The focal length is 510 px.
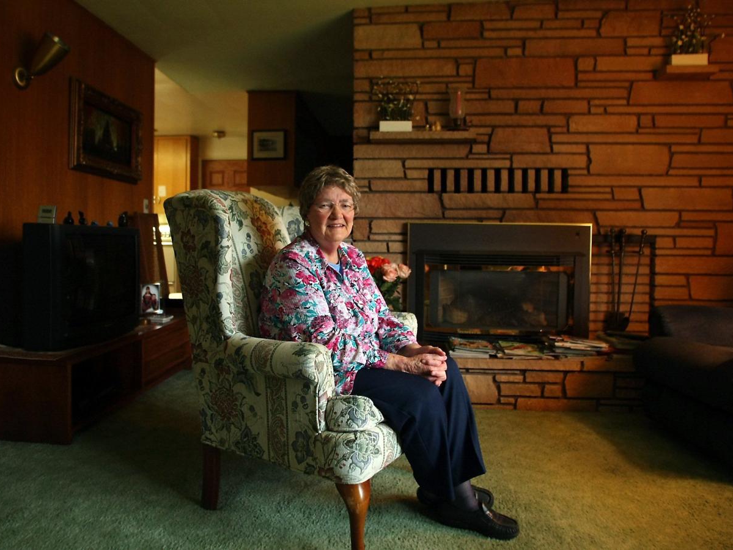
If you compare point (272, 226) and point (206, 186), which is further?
point (206, 186)

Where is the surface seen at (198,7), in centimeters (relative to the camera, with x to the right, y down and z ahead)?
(-107, -171, 323)

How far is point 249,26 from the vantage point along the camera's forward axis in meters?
3.53

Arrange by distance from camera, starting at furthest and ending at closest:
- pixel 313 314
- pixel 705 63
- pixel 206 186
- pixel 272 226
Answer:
pixel 206 186 > pixel 705 63 > pixel 272 226 > pixel 313 314

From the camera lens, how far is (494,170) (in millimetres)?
3191

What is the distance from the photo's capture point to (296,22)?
137 inches

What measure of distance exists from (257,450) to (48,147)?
2.53 metres

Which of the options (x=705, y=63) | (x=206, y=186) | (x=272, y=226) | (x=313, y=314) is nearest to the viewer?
(x=313, y=314)

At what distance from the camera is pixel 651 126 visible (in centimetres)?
311

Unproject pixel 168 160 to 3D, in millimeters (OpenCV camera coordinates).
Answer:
(-2795, -1612, 7153)

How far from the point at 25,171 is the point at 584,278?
3.27 meters

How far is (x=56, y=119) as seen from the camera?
3.07m

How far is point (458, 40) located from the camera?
3.19 m

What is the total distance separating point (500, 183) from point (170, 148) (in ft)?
18.1

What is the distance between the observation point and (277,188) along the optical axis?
17.2ft

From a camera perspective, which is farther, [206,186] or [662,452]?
[206,186]

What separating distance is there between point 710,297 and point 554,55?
1.76 m

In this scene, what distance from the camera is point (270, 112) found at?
5088mm

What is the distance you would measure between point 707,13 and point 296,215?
9.47 ft

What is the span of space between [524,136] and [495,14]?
775 millimetres

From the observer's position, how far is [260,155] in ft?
16.7

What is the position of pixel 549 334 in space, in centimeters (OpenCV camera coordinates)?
(110, 36, 306)

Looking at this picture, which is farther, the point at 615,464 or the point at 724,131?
the point at 724,131
